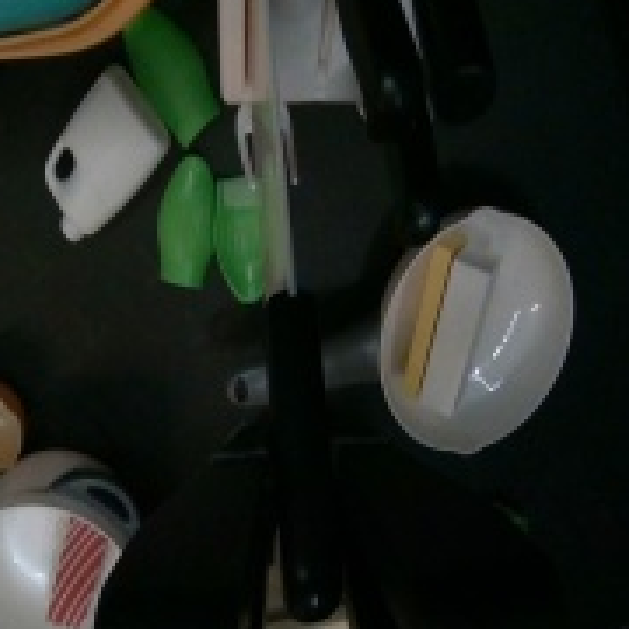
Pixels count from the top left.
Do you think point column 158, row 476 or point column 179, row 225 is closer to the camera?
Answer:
point column 179, row 225
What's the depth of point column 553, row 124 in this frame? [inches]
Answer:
~12.6 inches
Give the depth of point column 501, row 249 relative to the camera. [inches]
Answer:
~12.7 inches
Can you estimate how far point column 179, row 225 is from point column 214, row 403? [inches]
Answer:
~3.6 inches
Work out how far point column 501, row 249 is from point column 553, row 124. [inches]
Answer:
~2.3 inches
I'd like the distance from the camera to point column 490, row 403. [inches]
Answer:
~13.7 inches
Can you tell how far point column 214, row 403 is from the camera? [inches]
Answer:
~13.5 inches
